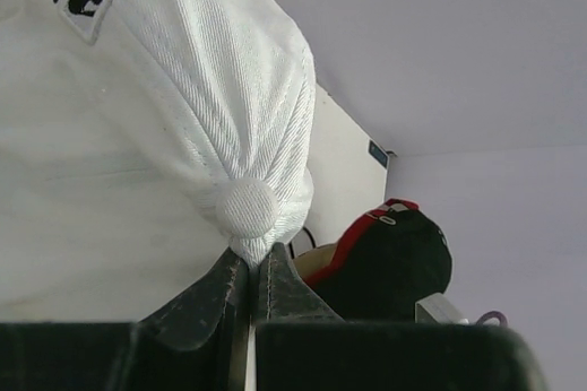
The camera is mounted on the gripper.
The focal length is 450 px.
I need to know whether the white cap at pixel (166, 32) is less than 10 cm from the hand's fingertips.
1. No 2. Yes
2. Yes

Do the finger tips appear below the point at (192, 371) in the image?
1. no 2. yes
1. no

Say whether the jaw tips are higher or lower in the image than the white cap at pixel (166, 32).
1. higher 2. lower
2. lower

